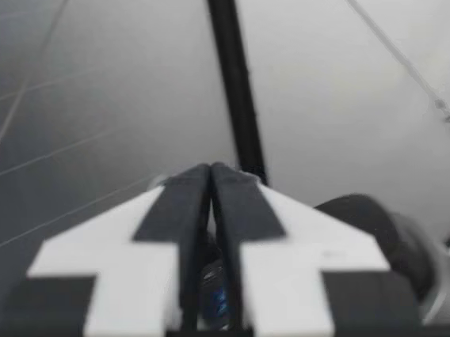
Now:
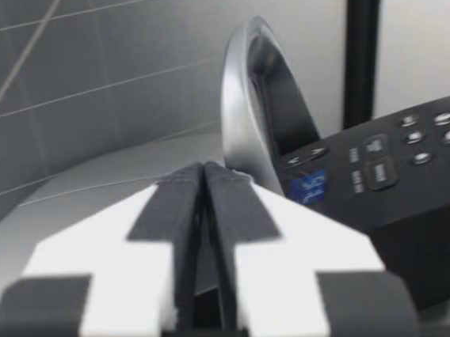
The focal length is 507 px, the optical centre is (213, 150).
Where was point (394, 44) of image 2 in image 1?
[281, 147]
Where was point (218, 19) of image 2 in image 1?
[130, 154]
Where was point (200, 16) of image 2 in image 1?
[114, 154]
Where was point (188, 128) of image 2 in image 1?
hidden
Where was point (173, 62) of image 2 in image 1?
[96, 197]
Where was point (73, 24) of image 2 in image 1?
[5, 182]
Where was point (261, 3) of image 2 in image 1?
[165, 134]
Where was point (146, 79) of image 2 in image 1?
[74, 215]
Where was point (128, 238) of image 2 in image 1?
on the gripper
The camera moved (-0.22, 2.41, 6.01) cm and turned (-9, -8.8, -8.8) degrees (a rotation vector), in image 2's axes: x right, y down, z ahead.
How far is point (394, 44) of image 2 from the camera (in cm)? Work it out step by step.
Match in image 1: (281, 147)
Lens distortion: small
With the camera's turn undone = (281, 147) rotated by (9, 8.8, 8.8) degrees = (370, 83)
Parallax in y = 83 − 44 = 39 px
Pixels from centre = 83 − 150 = -67 px
Depth = (focal length × move down − pixels from centre × move ahead) / parallax = (507 × 2.41 − (-67) × 6.01) / 39 = (1221.87 − (-402.67)) / 39 = 1624.54 / 39 = 41.7 cm
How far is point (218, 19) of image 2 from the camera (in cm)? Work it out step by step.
Match in image 1: (130, 154)
Lens distortion: small
With the camera's turn undone = (130, 154) rotated by (9, 8.8, 8.8) degrees = (214, 68)
Parallax in y = 68 − 19 = 49 px
Pixels from centre = 68 − 150 = -82 px
Depth = (focal length × move down − pixels from centre × move ahead) / parallax = (507 × 2.41 − (-82) × 6.01) / 49 = (1221.87 − (-492.82)) / 49 = 1714.69 / 49 = 35.0 cm
